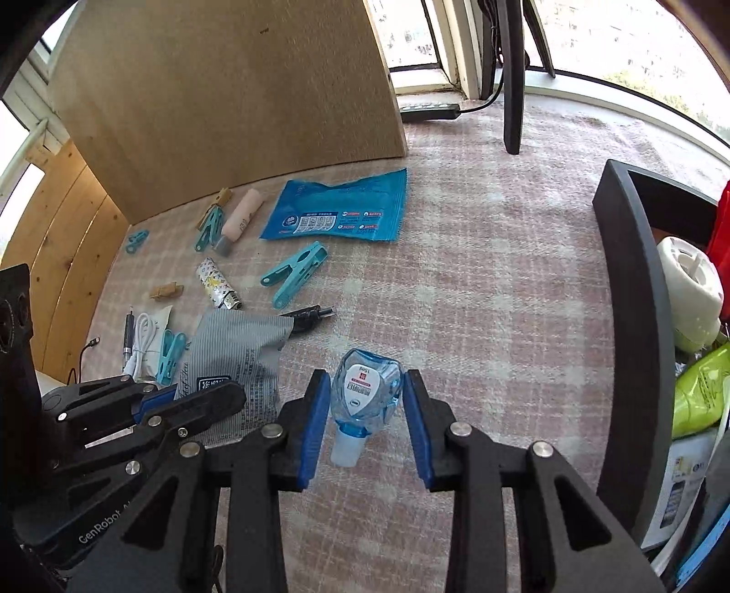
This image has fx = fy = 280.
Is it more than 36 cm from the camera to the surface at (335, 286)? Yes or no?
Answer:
no
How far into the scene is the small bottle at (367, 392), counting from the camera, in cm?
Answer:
Depth: 11.3 cm.
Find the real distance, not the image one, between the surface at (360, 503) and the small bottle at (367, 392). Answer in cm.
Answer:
Best guess: 7.9 cm.
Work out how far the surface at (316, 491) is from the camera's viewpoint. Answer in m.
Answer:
Its depth is about 0.140 m.
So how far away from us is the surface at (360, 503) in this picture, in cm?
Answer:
Around 13.1 cm.
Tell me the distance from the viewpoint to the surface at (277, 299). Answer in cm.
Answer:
Maybe 18.8 cm.
